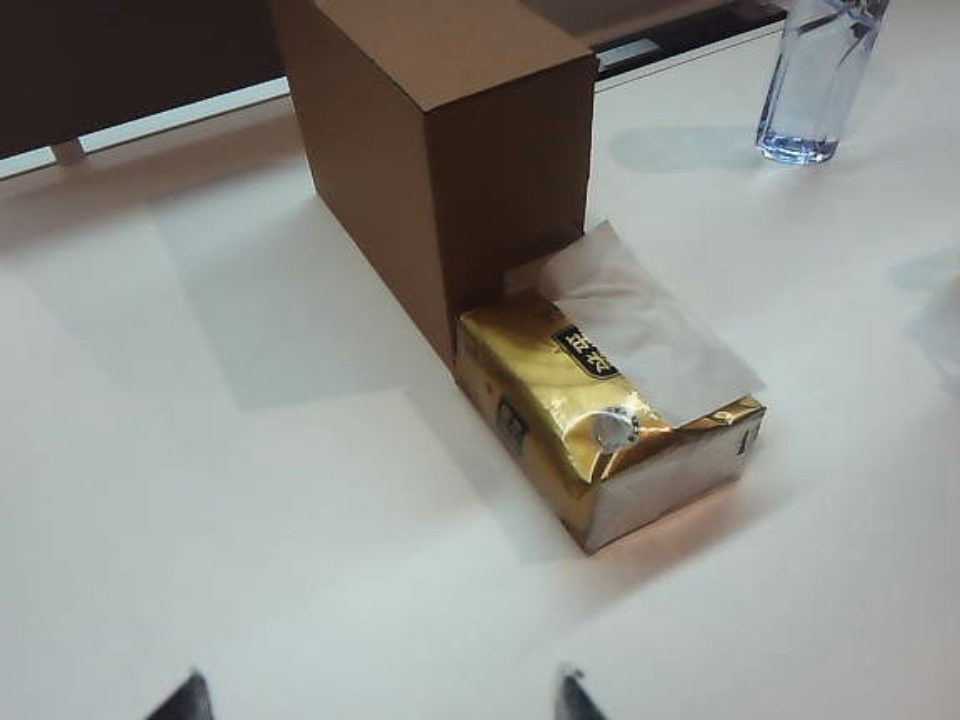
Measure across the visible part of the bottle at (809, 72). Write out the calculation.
True size ≈ 5.9 cm
Edge pixels: (778, 62), (856, 89)
Size in pixels = √((856 - 778)² + (89 - 62)²) = 83 px
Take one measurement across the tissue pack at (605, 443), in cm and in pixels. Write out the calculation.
True size ≈ 15.0 cm
Edge pixels: (456, 373), (705, 491)
Size in pixels = √((705 - 456)² + (491 - 373)²) = 276 px
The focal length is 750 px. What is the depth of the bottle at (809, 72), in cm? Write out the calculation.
Distance = focal length × true size / size in pixels = 750 × 5.9 / 83 = 53.3 cm
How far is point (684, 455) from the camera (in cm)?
35.1
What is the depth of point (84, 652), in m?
0.35
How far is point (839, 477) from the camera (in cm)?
39.6
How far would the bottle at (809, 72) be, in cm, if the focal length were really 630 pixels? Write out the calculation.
Distance = focal length × true size / size in pixels = 630 × 5.9 / 83 = 44.8 cm
